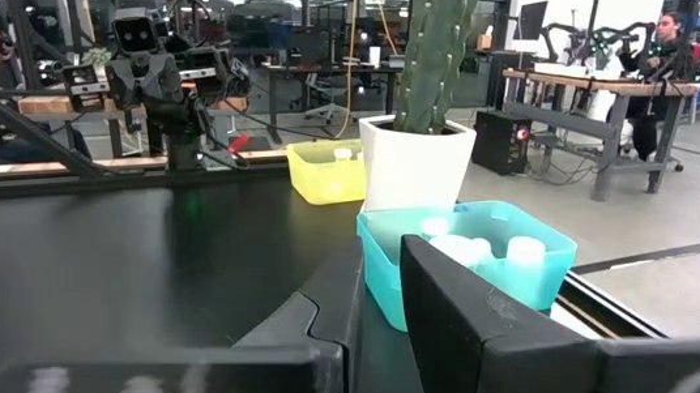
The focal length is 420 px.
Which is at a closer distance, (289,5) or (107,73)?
(107,73)

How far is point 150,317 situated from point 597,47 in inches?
143.18

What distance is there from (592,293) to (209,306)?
1.175 feet

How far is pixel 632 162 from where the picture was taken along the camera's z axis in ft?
9.798

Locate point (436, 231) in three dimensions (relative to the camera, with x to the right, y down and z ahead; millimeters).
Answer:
(86, 34, 422)

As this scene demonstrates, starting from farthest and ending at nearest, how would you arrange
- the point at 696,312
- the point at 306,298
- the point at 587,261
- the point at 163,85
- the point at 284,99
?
the point at 284,99 → the point at 587,261 → the point at 696,312 → the point at 163,85 → the point at 306,298

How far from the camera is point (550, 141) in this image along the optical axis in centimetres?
344.6

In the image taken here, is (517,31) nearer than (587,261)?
No

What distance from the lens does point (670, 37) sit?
2.816 meters

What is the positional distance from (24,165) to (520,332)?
88.4 cm

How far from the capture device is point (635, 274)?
2.032 m

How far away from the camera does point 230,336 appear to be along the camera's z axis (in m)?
0.355

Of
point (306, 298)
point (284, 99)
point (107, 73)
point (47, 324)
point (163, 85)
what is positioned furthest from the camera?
point (284, 99)

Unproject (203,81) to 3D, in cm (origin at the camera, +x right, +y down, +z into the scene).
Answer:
(-18.7, -14.7, 53.7)

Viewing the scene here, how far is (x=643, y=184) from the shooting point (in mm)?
3215

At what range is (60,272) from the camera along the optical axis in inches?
16.99

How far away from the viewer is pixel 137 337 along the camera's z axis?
1.140ft

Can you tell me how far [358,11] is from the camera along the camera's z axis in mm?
4431

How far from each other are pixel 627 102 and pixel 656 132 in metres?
0.494

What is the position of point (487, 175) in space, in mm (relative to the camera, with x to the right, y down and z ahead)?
(1081, -166, 3339)

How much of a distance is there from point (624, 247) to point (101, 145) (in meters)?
3.079

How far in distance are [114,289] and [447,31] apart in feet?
1.393

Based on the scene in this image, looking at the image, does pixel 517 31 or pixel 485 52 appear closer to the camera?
pixel 517 31
